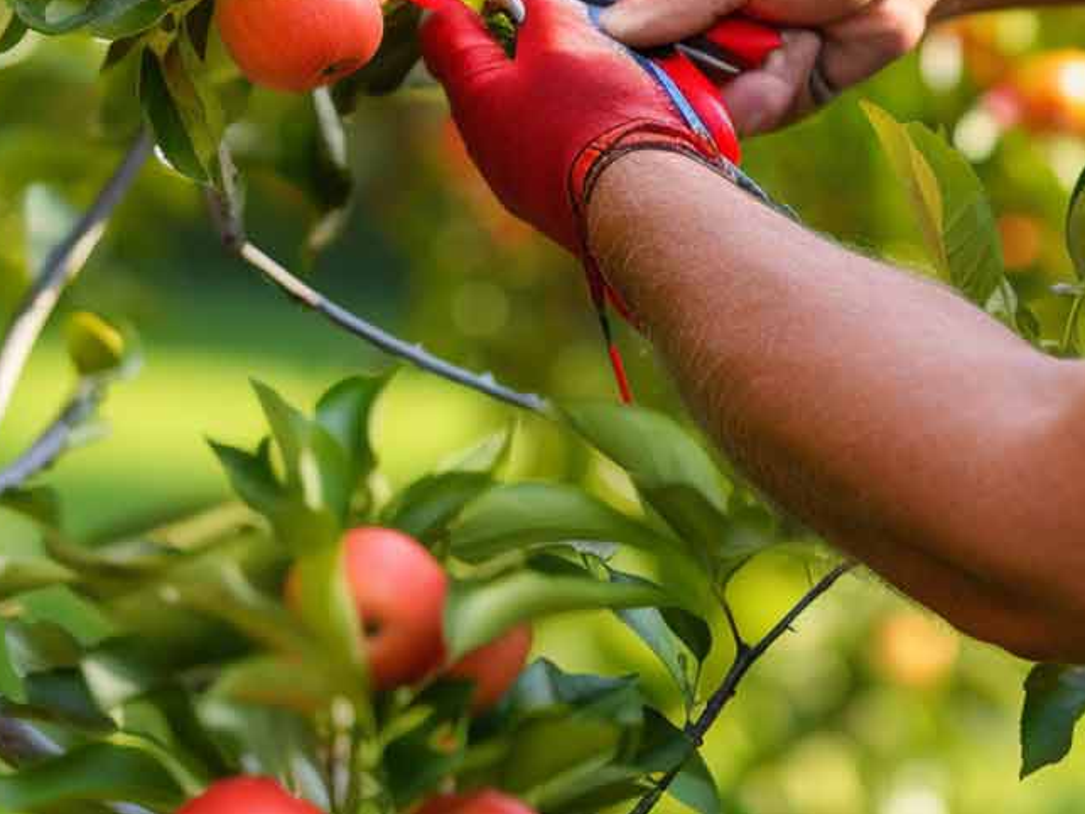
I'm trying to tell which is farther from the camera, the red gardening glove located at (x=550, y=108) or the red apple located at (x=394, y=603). The red gardening glove
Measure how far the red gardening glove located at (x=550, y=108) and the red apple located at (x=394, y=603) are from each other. About 0.31 metres
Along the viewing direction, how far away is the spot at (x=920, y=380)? About 1.46 metres
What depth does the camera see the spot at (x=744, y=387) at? About 1.50 metres
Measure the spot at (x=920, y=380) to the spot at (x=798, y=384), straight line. About 0.05 metres
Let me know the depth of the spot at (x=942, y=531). About 1.43 metres
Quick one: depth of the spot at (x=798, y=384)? About 1.48 metres
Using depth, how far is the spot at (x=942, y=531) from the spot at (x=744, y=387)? About 0.11 metres
